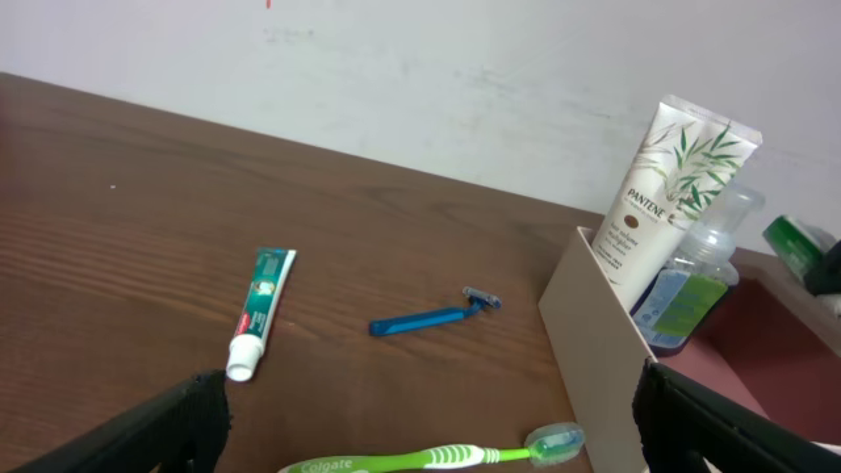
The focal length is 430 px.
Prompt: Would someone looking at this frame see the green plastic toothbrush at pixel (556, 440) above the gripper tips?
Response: no

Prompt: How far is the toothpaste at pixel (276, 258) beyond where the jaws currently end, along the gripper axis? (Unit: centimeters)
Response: about 24.0 centimeters

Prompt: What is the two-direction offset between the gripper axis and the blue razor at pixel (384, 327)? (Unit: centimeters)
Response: left 3.0 centimeters, down 13.5 centimeters

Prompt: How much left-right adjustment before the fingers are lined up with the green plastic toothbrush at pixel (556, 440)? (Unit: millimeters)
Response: right 84 millimeters

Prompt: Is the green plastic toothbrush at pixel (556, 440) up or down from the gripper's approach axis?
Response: down

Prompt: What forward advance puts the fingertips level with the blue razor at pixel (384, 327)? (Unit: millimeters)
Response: about 195 millimeters

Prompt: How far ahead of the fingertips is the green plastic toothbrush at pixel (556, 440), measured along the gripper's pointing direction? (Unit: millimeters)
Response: about 113 millimeters

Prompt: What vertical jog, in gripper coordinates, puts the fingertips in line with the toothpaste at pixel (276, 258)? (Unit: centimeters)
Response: down 9.9 centimeters

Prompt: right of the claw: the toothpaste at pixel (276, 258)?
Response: no

